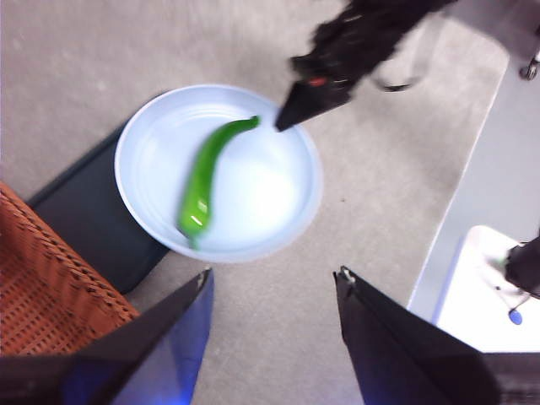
If this photo were rotated 180 degrees, would the basket at [59, 305] end up left of centre?
no
To move the basket at [59, 305] closer to the middle of the picture, which way would it have to go, right or left?
right
